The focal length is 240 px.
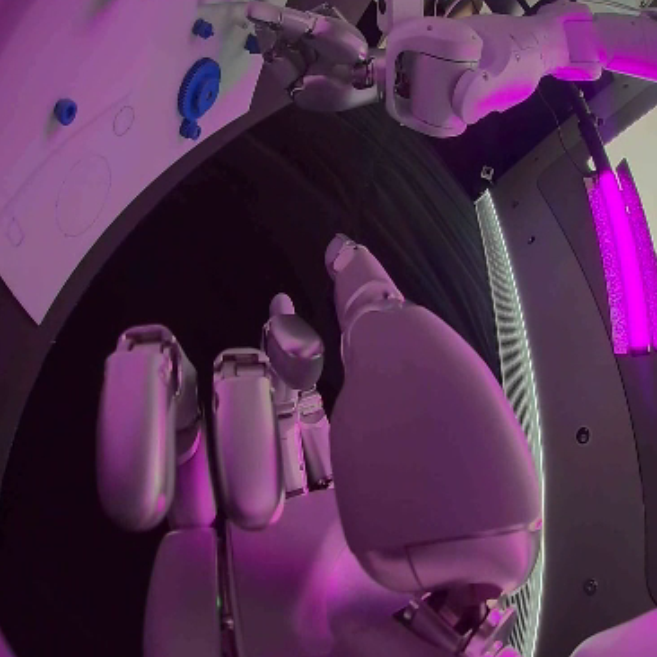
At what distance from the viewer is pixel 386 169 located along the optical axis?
4.409ft

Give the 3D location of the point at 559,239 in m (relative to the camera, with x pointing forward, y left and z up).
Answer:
(1.348, -1.827, 0.611)

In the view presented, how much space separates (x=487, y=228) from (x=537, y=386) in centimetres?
163.8

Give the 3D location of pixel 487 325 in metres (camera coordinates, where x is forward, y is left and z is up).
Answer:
(1.567, -1.179, 0.028)

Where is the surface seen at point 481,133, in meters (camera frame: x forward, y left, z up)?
(2.102, -1.705, 1.830)

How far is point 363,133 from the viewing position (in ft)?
4.361

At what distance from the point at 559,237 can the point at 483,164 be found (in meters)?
1.394

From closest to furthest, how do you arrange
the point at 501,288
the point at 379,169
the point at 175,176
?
the point at 175,176 < the point at 379,169 < the point at 501,288

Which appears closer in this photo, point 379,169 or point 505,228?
point 379,169

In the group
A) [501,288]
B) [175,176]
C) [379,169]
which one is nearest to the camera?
[175,176]

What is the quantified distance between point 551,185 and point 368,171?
197.4cm

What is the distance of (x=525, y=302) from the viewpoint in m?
1.480

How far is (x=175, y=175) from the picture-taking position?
0.951 ft

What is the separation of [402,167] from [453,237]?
0.573 metres

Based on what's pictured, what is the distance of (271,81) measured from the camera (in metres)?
0.370

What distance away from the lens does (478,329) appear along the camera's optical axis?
4.713 ft

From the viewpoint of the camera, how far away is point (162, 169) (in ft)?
0.799

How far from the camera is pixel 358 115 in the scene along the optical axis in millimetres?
1380

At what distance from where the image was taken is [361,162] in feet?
3.909

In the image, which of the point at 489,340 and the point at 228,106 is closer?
the point at 228,106

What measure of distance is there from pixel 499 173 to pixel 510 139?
0.387m

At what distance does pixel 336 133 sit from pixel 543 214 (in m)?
1.940
